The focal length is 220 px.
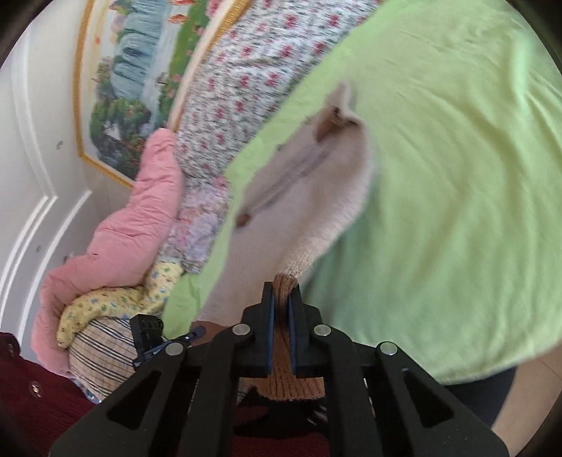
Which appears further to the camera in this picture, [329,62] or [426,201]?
[329,62]

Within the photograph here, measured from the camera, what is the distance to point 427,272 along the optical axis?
10.7cm

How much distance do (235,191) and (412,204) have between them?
81.5 cm

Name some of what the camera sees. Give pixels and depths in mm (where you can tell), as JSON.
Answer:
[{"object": "pink duvet", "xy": [134, 218], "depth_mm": 815}, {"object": "plaid pillow", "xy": [102, 348]}, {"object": "floral quilt", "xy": [246, 88], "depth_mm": 611}, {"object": "gold-framed landscape painting", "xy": [137, 74], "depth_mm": 753}, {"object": "yellow patterned cloth", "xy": [116, 302], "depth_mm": 609}]

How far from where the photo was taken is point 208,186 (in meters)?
0.987

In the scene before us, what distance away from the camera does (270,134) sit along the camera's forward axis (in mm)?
712

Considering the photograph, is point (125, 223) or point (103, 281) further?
point (125, 223)

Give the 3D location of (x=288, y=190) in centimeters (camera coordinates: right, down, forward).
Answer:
(2.0, -8.3, 42.9)

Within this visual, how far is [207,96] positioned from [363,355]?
864mm

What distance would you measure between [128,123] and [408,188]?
1.548 metres

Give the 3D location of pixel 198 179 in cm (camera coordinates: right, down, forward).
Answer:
(-40.0, -26.5, 101.0)

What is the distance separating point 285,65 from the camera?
1.720 feet

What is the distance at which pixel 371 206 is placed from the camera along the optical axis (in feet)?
0.562

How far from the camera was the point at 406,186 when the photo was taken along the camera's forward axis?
0.148 meters

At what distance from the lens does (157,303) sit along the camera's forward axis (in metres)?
0.749

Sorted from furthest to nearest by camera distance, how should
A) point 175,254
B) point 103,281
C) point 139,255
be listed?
point 175,254
point 139,255
point 103,281

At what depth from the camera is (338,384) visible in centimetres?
5.0

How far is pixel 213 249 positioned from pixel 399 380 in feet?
2.712
